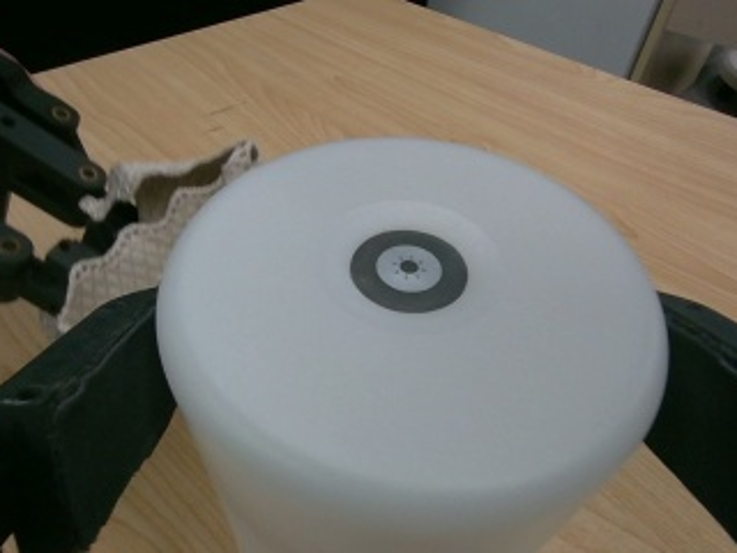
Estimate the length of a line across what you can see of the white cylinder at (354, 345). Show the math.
True span ≈ 6.8 cm
Endpoints: (160, 345), (664, 345)
Span in the image = 664 - 160 = 504 px
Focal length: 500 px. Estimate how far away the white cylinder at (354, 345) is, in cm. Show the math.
Distance = focal length · true span / span in the image = 500 · 6.8 / 504 = 6.7 cm
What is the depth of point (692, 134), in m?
0.351
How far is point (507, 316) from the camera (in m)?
0.068
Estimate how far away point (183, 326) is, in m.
0.067
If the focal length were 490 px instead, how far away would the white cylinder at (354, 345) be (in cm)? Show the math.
Distance = focal length · true span / span in the image = 490 · 6.8 / 504 = 6.6 cm
